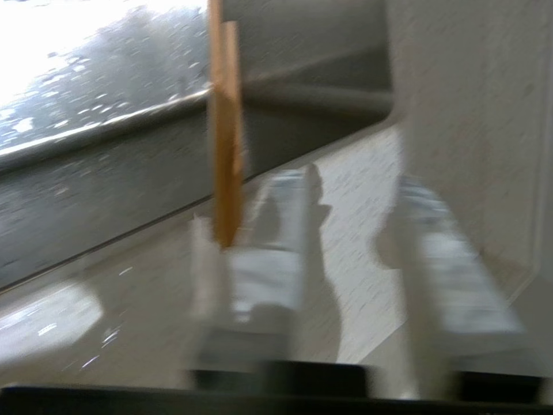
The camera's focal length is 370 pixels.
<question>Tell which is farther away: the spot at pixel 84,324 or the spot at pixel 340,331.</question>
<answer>the spot at pixel 340,331</answer>
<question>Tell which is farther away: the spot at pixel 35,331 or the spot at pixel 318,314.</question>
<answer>the spot at pixel 318,314</answer>
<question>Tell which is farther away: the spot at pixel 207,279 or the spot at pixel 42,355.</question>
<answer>the spot at pixel 207,279</answer>
